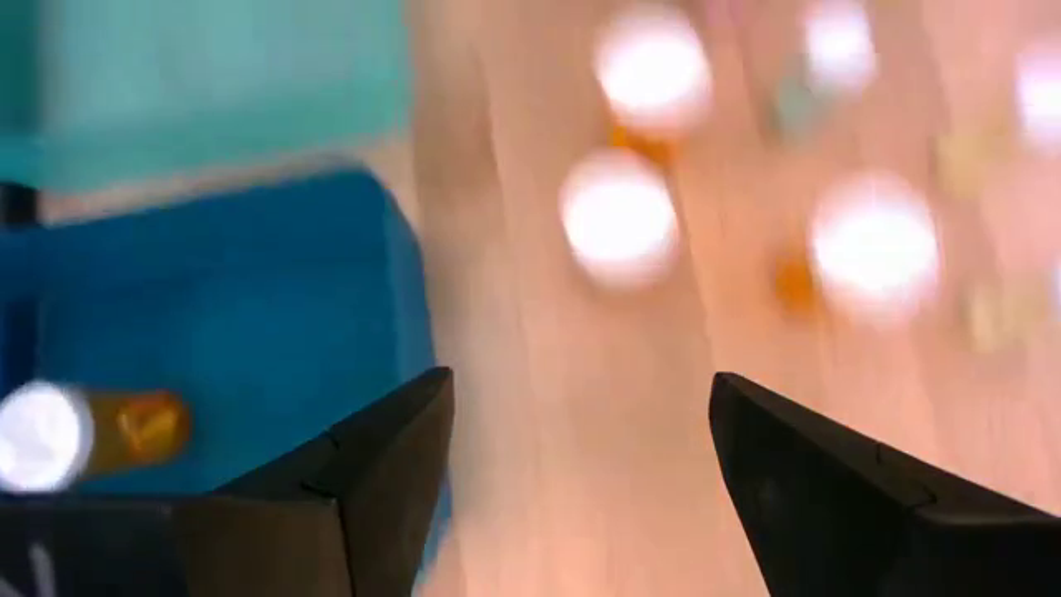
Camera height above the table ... 0.280 meters
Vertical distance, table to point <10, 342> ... 0.017 meters
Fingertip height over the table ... 0.168 meters
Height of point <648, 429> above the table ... 0.000 meters
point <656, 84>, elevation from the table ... 0.065 meters
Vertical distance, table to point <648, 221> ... 0.064 meters
